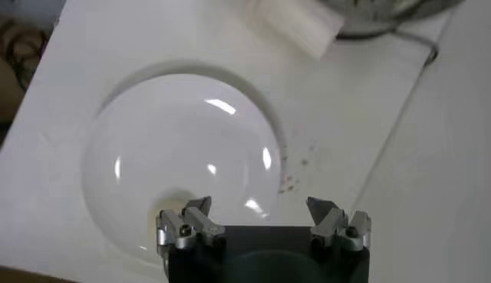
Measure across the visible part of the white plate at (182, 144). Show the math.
Actual span ≈ 30.8 cm
Edges: (85, 196), (271, 128)
Span in pixels = √((271 - 85)² + (196 - 128)²) = 198 px
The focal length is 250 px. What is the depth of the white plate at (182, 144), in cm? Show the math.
Depth = focal length · actual span / span in pixels = 250 · 30.8 / 198 = 38.9 cm
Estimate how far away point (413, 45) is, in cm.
51.7
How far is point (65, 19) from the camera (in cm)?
34.5
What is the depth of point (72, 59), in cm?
35.4
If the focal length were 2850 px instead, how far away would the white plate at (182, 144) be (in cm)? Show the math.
Depth = focal length · actual span / span in pixels = 2850 · 30.8 / 198 = 443.3 cm
